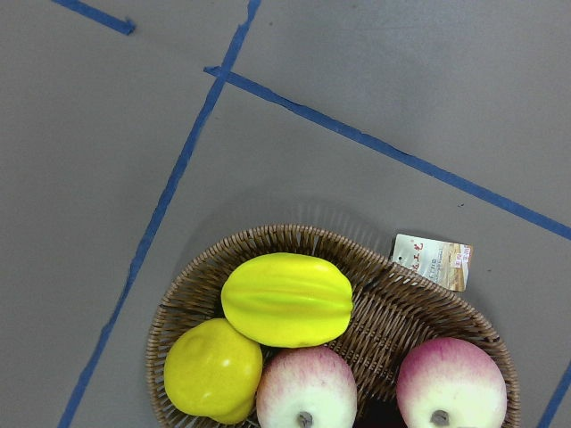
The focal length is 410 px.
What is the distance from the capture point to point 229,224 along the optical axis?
375 mm

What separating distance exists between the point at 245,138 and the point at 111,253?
0.162 m

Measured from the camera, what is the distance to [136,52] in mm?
369

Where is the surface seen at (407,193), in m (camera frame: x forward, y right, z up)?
(0.372, 0.109, 0.017)

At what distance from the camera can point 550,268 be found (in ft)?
1.230

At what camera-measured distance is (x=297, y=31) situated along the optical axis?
366 mm

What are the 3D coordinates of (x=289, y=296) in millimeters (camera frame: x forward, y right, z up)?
(307, 2, -62)

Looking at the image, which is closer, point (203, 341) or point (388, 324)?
point (203, 341)

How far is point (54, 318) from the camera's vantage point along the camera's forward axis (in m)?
0.382

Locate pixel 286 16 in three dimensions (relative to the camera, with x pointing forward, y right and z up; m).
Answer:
(0.366, 0.000, 0.174)

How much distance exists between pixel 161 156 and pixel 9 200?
5.75 inches

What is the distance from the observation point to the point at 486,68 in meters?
0.366

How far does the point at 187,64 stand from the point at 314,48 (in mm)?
114

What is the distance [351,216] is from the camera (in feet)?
1.225

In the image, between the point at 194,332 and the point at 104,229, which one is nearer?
the point at 194,332

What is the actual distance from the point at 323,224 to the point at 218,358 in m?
0.145

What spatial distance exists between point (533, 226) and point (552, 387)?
0.497 feet

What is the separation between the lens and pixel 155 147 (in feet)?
1.223

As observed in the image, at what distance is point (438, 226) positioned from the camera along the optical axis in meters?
0.373

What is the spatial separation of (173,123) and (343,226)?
0.179m

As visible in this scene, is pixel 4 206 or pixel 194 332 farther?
pixel 4 206
